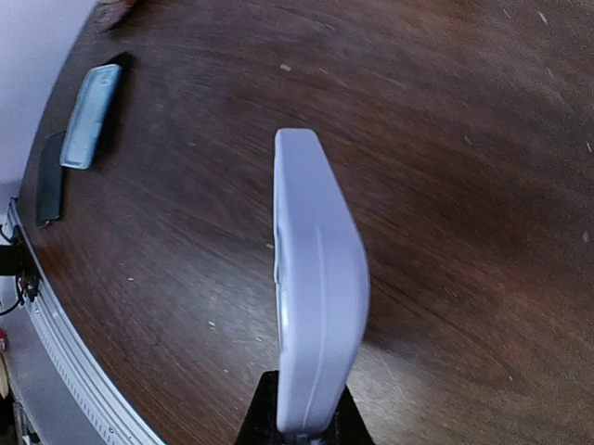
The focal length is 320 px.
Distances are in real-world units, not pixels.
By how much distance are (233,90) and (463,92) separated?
195 mm

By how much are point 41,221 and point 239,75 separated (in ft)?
1.46

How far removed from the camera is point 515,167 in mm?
171

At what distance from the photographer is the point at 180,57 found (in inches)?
12.03

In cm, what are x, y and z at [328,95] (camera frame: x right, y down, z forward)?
(2.0, -9.6, 22.9)

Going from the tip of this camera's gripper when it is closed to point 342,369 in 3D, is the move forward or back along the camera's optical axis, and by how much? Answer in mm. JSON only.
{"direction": "back", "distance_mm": 41}

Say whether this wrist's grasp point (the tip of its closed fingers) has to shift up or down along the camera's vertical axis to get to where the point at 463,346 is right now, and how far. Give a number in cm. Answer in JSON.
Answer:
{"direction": "down", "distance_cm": 2.8}

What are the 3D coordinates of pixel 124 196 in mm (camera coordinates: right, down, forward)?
(-201, -28, 319)

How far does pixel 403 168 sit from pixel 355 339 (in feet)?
0.57

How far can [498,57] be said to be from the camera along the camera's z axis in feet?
0.58

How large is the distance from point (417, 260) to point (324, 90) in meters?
0.14

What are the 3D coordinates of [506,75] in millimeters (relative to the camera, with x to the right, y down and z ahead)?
(146, -103, 175)

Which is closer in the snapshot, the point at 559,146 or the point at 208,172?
the point at 559,146

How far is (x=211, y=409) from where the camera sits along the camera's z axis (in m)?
0.25

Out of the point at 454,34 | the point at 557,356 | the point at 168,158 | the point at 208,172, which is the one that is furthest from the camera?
the point at 168,158

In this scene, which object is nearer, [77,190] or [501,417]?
[501,417]

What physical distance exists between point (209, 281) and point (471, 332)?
0.21m

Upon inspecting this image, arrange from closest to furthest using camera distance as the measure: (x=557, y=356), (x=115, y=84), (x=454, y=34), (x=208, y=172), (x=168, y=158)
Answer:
(x=557, y=356), (x=454, y=34), (x=208, y=172), (x=168, y=158), (x=115, y=84)

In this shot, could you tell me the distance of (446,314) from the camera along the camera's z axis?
183 mm

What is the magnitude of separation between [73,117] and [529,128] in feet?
1.74

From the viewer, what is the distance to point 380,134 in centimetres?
21.0

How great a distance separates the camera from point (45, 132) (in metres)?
0.47

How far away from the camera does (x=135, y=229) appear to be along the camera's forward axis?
306 mm

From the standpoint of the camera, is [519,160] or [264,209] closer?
[519,160]

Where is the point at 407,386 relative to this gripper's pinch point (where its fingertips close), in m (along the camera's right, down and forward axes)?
(0.071, 0.059, 0.095)

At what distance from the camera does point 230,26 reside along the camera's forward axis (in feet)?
0.92

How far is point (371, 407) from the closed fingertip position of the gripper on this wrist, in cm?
14.0
